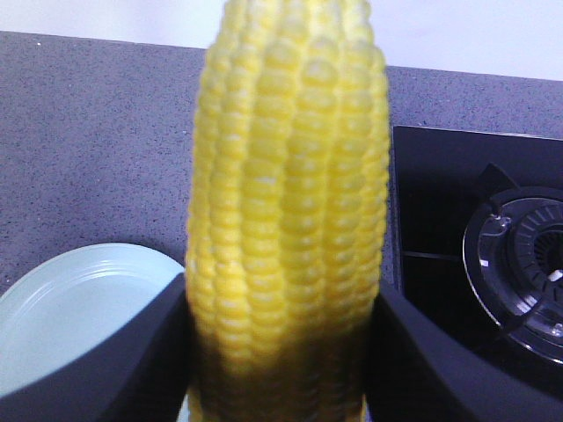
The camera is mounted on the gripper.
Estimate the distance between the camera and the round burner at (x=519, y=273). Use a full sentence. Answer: The round burner at (x=519, y=273) has a depth from the camera of 385 mm.
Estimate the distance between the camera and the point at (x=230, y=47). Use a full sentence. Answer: The point at (x=230, y=47) has a depth from the camera of 87 mm.
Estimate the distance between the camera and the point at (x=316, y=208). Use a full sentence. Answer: The point at (x=316, y=208) has a depth from the camera of 88 mm.
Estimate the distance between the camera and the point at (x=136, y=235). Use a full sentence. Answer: The point at (x=136, y=235) has a depth from the camera of 433 mm.
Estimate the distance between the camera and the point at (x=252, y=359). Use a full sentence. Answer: The point at (x=252, y=359) has a depth from the camera of 94 mm.
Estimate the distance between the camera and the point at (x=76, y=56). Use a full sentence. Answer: The point at (x=76, y=56) has a depth from the camera of 573 mm.
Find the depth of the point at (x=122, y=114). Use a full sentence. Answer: The point at (x=122, y=114) appears at a camera distance of 520 mm.
